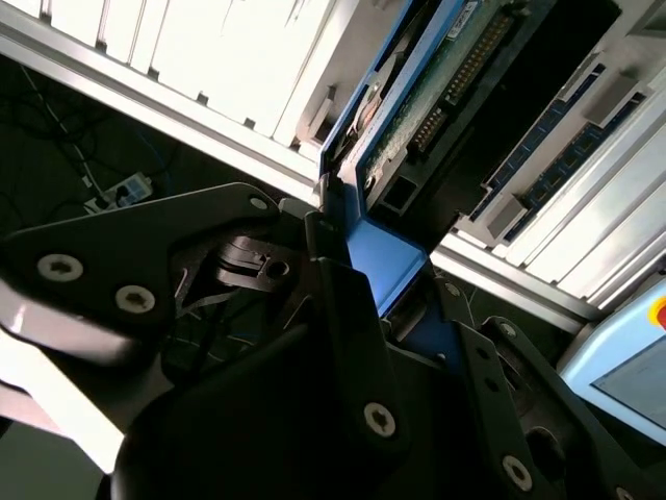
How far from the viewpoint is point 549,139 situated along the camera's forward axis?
320 mm

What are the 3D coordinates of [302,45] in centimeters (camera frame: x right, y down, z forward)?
(-2.1, -14.7, 29.7)

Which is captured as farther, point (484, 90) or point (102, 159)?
point (102, 159)

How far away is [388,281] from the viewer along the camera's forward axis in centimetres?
12.6

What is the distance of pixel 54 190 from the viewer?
126.9 cm

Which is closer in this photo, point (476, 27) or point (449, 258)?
point (476, 27)

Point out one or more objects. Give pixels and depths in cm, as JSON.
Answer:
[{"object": "disk", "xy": [412, 125], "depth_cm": 12.2}]

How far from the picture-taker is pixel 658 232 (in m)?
0.363

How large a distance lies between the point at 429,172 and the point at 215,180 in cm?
120.2

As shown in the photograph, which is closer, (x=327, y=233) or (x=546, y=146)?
(x=327, y=233)

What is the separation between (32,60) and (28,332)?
334 millimetres

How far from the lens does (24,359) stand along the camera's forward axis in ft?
0.214

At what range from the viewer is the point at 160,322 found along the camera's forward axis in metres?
0.066

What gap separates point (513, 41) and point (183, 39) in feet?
0.882

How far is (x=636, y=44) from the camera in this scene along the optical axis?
10.86 inches

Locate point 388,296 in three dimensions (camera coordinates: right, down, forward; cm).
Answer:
(1.8, 1.5, 12.8)

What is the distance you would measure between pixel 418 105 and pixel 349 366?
8.8cm

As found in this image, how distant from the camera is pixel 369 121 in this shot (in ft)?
0.573
